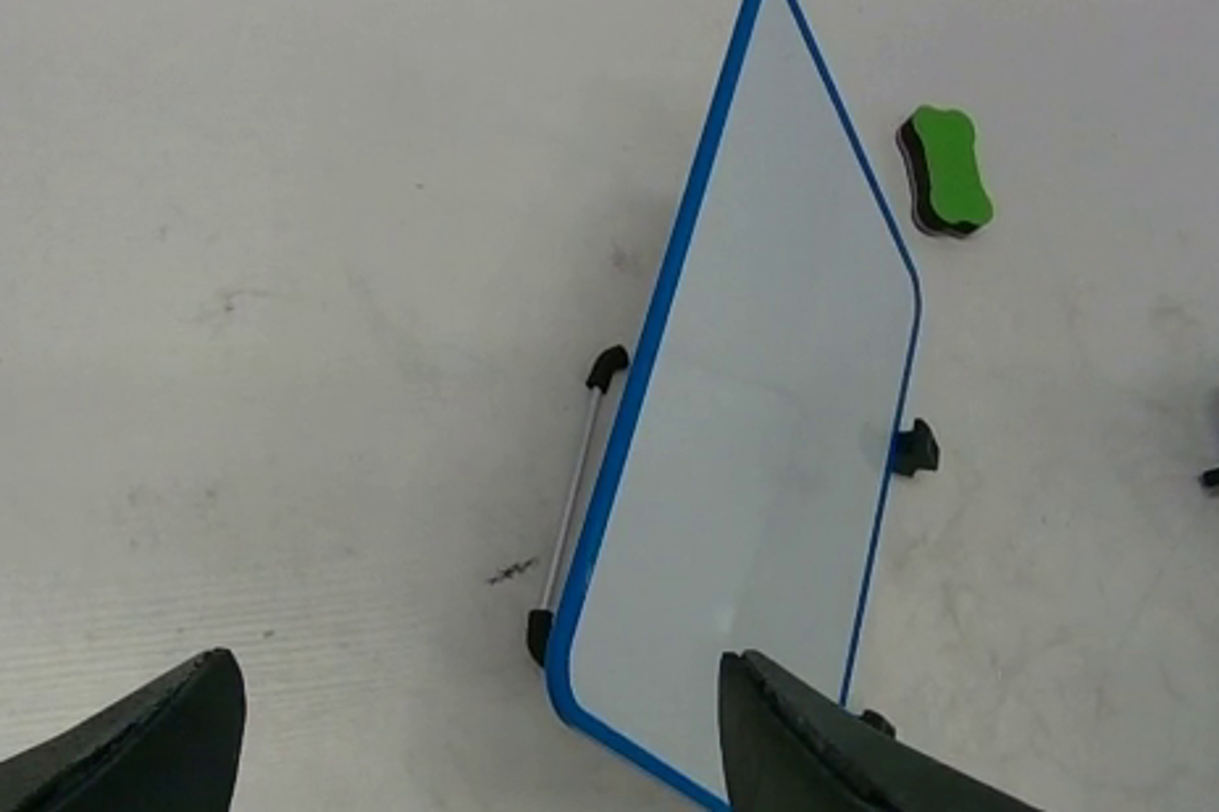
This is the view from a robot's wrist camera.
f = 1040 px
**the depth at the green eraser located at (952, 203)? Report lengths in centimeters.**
55.9 centimeters

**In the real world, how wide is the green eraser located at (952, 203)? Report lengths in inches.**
1.5 inches

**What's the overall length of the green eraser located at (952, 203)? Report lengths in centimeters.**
7.5 centimeters

